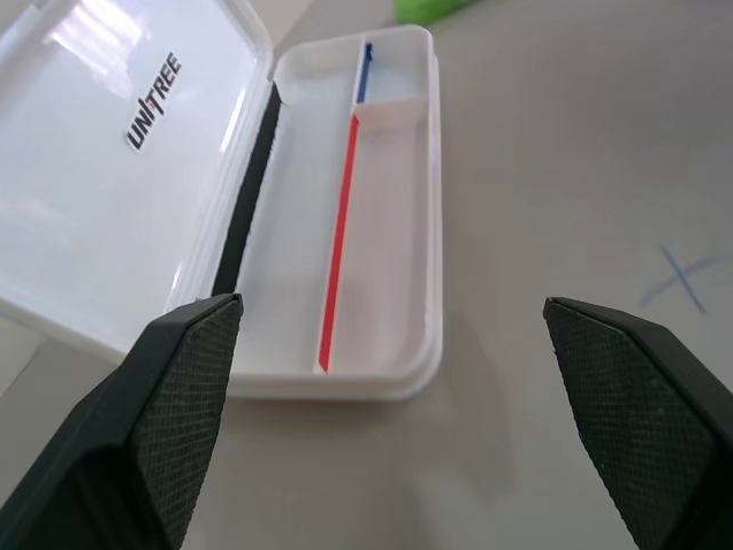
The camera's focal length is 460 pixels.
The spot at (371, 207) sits 20.5 centimetres from the camera.
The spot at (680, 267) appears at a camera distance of 15.6 centimetres.
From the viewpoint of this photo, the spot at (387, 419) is 14.8 centimetres away.
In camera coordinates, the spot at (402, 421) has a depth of 14.6 centimetres.
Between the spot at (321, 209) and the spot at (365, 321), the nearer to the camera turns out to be the spot at (365, 321).
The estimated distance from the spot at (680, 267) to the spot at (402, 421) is 11.0 centimetres.
